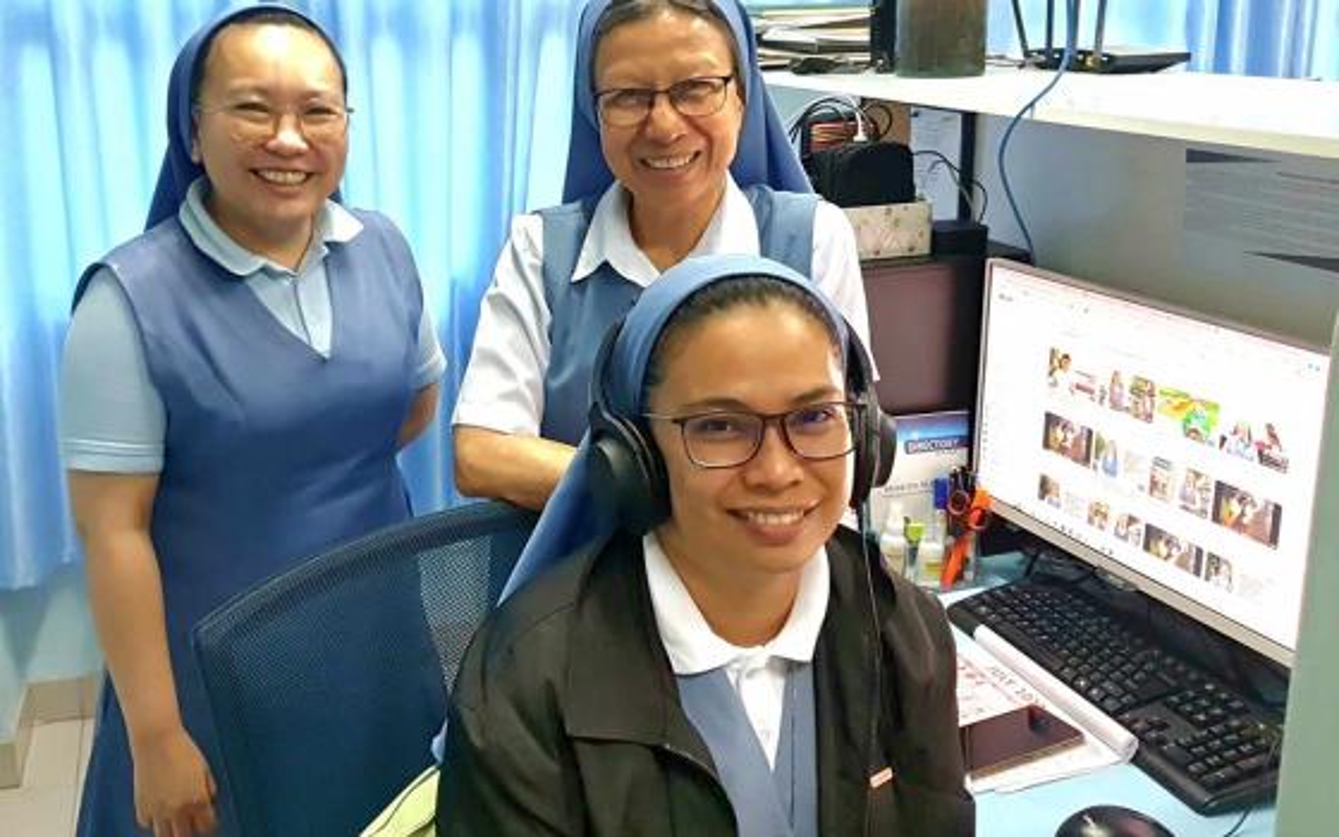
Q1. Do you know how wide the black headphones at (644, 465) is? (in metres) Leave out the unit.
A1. 0.15

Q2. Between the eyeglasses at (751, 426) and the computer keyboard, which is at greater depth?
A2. computer keyboard

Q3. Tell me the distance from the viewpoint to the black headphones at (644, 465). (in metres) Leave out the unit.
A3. 1.49

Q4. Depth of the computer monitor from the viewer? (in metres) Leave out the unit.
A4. 1.89

